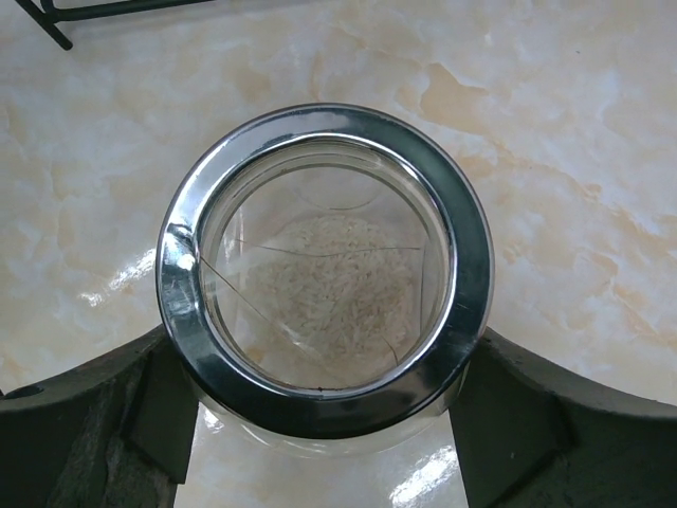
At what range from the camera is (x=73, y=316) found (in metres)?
0.184

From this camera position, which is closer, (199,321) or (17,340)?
(199,321)

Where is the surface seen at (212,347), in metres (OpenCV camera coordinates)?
(-0.028, 0.020, 0.092)

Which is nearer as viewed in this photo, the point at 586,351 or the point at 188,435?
the point at 188,435

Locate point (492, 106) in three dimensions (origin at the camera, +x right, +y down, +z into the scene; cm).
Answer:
(7.5, -7.3, 20.0)

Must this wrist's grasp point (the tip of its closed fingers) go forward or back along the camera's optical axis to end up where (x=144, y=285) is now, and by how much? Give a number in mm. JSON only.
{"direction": "forward", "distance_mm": 37}

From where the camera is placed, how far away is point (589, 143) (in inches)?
7.79

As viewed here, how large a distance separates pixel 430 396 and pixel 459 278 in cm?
2.7

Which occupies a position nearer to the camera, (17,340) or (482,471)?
(482,471)

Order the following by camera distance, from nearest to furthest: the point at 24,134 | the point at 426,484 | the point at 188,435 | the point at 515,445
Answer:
the point at 515,445 → the point at 188,435 → the point at 426,484 → the point at 24,134

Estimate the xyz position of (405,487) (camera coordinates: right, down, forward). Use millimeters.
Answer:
(28, 97, 174)

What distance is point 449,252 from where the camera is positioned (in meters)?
0.099

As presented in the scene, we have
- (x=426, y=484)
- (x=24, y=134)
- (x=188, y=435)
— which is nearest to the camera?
(x=188, y=435)

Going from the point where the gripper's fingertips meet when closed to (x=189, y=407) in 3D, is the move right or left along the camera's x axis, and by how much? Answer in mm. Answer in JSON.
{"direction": "left", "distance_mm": 40}

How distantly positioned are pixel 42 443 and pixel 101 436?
1.6 centimetres

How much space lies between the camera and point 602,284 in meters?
0.188

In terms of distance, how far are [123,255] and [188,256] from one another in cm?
11.1

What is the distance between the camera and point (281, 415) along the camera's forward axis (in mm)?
88

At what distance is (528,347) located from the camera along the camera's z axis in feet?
0.601

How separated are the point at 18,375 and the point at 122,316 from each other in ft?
0.166

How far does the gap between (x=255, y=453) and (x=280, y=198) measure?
0.387 ft

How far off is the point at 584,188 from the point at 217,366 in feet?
0.608

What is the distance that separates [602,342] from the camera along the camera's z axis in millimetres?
184

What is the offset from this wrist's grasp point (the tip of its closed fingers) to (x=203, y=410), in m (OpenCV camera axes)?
(-0.054, 0.046, 0.029)

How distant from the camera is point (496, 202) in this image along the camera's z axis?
0.193m

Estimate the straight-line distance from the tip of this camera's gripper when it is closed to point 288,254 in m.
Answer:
0.041

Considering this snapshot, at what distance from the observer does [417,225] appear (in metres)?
0.108
